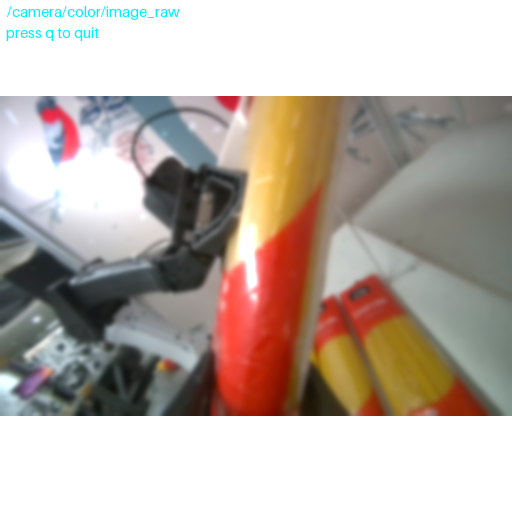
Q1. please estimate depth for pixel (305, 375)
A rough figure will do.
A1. 0.06 metres

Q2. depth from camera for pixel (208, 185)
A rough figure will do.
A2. 0.14 metres

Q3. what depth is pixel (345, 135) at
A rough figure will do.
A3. 0.06 metres

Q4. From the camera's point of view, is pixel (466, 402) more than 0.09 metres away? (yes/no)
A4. yes

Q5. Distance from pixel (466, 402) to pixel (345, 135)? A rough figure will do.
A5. 0.29 metres

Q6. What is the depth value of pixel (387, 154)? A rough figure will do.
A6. 0.62 metres

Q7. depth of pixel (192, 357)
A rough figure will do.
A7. 0.37 metres

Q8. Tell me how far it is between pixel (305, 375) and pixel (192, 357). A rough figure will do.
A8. 0.37 metres

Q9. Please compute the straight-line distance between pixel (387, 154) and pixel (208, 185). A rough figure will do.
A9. 0.75 metres

